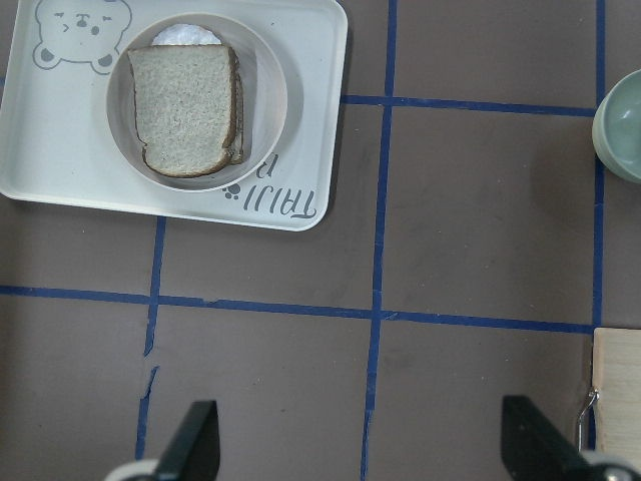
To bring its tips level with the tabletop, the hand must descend 34.6cm.
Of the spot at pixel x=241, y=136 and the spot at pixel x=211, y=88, the spot at pixel x=211, y=88 is higher.
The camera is 51.0cm above the tabletop.
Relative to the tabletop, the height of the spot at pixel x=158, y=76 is 4.6cm.
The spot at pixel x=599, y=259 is 0.0cm above the tabletop.
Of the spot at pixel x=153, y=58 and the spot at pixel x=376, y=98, the spot at pixel x=376, y=98 is lower.
